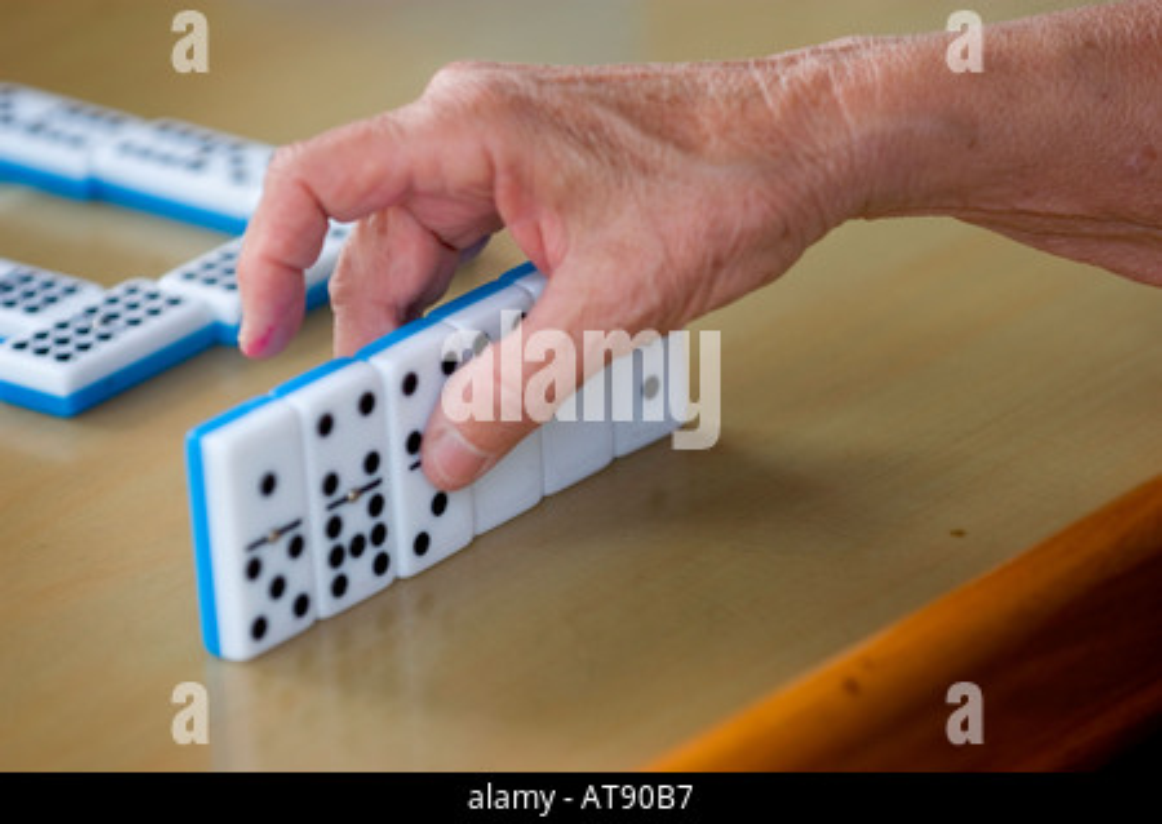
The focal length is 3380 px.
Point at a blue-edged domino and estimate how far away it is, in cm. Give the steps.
Position in the image: (251, 528)
Opposite edges: (249, 401), (254, 654)
Size in the image = sqrt((254 - 249)**2 + (654 - 401)**2) = 253 px
Actual size ~ 5.0 cm
Depth = focal length * actual size / size in the image = 3380 * 5.0 / 253 = 66.8 cm
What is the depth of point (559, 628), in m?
0.684
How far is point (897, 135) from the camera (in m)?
0.719
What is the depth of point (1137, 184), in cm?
76.0
